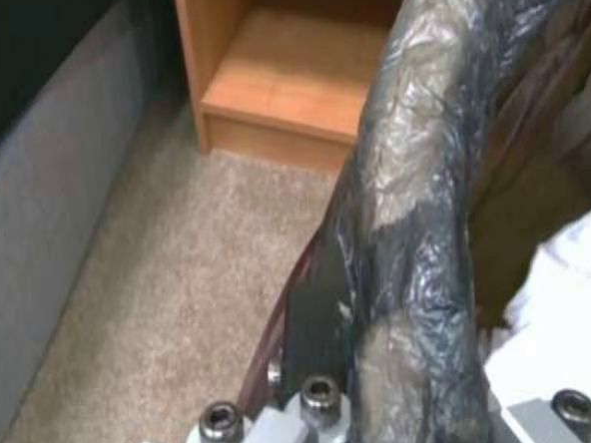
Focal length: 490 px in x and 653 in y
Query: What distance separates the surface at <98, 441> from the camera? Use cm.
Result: 41.2 centimetres from the camera.
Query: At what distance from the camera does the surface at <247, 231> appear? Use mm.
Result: Depth: 558 millimetres.
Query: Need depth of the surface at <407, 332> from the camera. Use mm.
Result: About 94 millimetres from the camera.
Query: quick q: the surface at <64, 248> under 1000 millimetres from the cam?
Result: yes
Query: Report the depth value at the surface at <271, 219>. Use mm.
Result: That's 570 millimetres.
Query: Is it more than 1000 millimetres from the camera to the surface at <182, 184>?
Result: no
